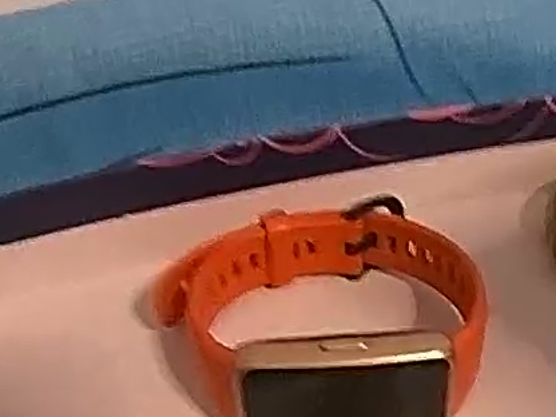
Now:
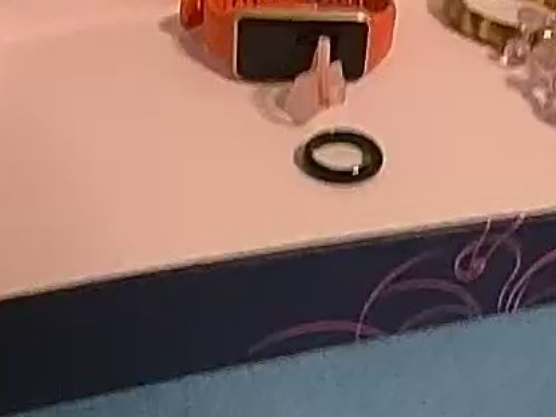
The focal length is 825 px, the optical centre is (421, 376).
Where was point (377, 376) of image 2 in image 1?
out of view
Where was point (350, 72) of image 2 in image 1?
out of view
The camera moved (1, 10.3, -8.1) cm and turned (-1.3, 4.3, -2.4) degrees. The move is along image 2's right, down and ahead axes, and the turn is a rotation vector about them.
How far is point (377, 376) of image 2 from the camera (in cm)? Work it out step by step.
Match in image 1: out of view, so can't triangulate
Depth by eye ≈ 17.6 cm
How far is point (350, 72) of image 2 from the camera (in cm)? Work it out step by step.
Match in image 1: out of view, so can't triangulate
Depth by eye ≈ 25.0 cm
